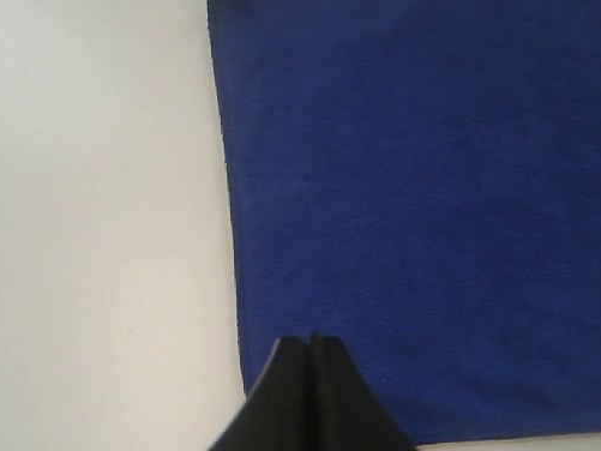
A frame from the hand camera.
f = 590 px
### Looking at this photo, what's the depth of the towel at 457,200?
340 millimeters

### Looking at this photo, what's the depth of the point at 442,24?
367 millimeters

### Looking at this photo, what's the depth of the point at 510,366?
314 millimeters

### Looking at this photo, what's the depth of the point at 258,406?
88 millimeters

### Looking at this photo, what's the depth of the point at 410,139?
352 millimeters

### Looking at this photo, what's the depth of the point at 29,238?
359 millimeters

